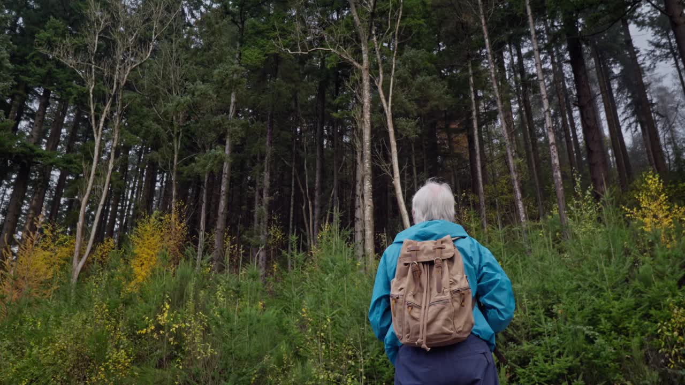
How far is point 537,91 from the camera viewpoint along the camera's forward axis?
17.0m

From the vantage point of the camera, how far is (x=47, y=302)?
692cm

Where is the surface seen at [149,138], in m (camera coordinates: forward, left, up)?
(17.91, 9.21, 2.57)

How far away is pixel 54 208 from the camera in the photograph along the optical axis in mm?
22375

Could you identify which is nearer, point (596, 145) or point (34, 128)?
point (596, 145)

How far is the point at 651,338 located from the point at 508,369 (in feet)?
4.95

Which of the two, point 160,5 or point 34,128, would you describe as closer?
point 160,5

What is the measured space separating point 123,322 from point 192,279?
120 cm

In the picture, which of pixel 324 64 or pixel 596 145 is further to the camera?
pixel 324 64

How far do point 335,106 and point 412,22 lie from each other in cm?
716

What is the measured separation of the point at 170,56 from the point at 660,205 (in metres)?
17.4

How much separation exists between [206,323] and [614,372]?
187 inches

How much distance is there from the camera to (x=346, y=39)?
1390cm

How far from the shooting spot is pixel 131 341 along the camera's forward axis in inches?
228

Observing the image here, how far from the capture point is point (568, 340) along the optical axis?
152 inches

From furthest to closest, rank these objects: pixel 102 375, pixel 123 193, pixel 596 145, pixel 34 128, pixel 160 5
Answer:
pixel 123 193, pixel 34 128, pixel 160 5, pixel 596 145, pixel 102 375

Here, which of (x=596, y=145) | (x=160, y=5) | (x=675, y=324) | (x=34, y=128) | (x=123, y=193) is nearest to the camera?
(x=675, y=324)

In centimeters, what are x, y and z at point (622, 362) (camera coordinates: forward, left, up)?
(383, -286, -174)

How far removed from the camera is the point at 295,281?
6.59m

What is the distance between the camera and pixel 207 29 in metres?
16.9

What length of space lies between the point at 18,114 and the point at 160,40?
29.4ft

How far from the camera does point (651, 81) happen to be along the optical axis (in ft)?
99.9

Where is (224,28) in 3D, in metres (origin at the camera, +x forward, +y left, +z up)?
(16.62, 5.23, 7.27)
